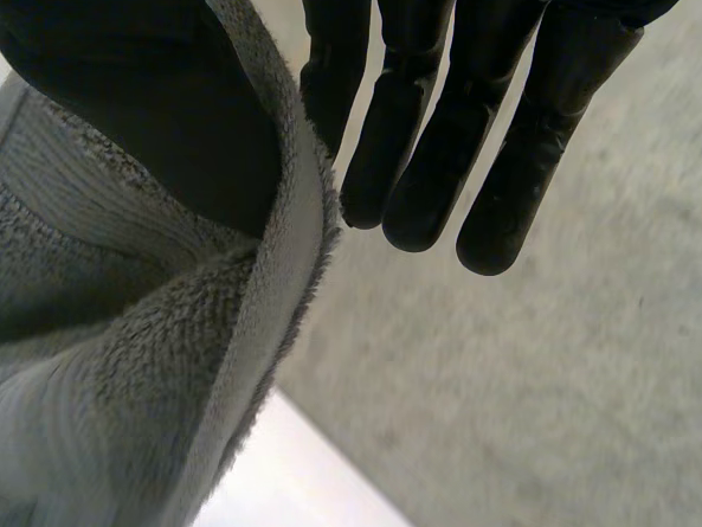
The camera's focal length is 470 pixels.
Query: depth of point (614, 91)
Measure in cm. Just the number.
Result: 63.1
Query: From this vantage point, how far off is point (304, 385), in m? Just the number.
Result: 0.752
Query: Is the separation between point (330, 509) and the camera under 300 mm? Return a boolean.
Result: False
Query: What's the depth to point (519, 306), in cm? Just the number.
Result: 65.6
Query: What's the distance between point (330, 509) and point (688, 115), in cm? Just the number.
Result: 68.1
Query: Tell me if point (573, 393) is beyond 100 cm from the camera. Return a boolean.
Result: False
